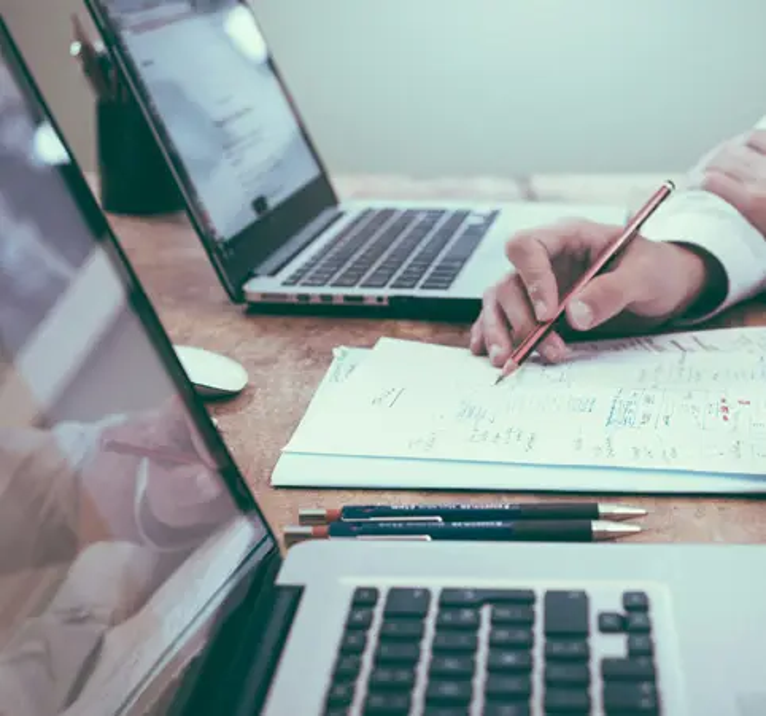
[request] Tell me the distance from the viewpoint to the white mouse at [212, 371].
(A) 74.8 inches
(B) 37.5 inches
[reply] B
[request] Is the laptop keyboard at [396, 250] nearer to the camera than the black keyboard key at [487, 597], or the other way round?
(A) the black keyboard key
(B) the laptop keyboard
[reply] A
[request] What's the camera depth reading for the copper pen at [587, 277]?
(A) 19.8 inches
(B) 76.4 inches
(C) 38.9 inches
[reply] C
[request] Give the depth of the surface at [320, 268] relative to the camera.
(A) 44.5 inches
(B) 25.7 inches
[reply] A
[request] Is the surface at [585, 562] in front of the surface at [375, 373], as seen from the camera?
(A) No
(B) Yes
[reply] B
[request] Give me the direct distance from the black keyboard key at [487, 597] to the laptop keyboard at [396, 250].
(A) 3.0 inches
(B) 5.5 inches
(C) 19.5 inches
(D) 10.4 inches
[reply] C
